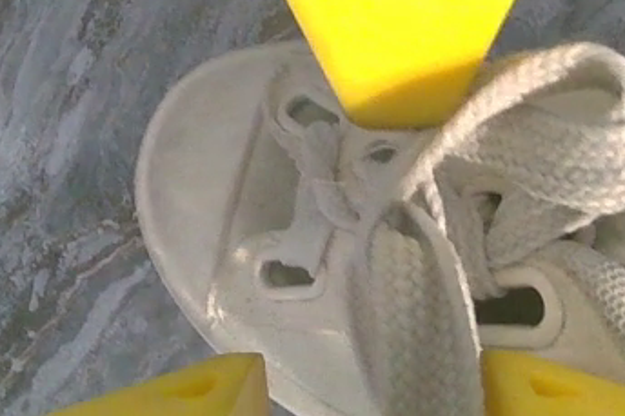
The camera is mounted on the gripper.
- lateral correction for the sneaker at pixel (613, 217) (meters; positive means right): 0.04
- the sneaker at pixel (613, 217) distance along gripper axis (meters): 0.02
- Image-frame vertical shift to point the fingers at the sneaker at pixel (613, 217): up
